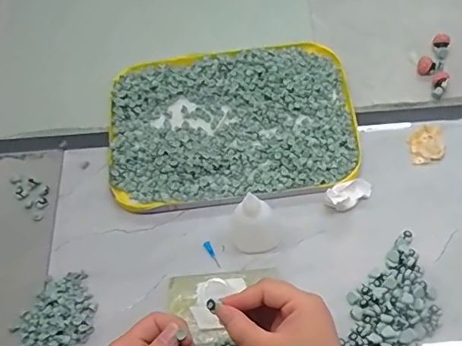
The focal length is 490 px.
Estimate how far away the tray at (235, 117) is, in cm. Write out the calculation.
Edge pixels: (108, 146), (355, 114)
True size ≈ 28.6 cm
Size in the image = √((355 - 108)² + (146 - 114)²) = 249 px
Distance = focal length × true size / size in the image = 490 × 28.6 / 249 = 56.3 cm
